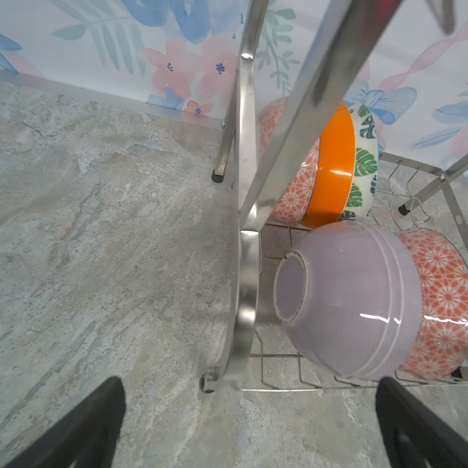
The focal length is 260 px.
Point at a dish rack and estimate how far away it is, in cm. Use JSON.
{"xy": [354, 22], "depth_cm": 6.1}
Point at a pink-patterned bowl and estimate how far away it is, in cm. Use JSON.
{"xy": [447, 291], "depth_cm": 17.7}
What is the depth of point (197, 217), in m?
0.315
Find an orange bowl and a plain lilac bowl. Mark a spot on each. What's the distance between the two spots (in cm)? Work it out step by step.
Orange bowl: at (333, 182), depth ≈ 21.5 cm
Plain lilac bowl: at (346, 295), depth ≈ 16.1 cm
Gap across the image ≈ 7.6 cm
Depth gap = 21.5 − 16.1 = 5.4 cm
Distance = √(gap across the image² + depth gap²) = √(7.6² + 5.4²) = 9.3 cm
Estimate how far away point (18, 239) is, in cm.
24.7
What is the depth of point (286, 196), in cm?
21.9
